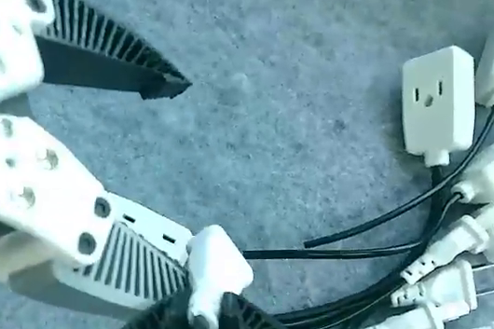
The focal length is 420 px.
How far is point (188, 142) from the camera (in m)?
0.219
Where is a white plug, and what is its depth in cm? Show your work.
Location: (439, 106)
Edges: (436, 51), (440, 164)
Span in the image = sqrt((440 - 436)^2 + (164 - 51)^2) = 113 px
True span ≈ 5.8 cm
Distance from the camera = focal length * true span / span in the image = 420 * 5.8 / 113 = 21.6 cm
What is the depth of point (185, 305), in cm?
12.3
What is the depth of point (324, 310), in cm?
19.6
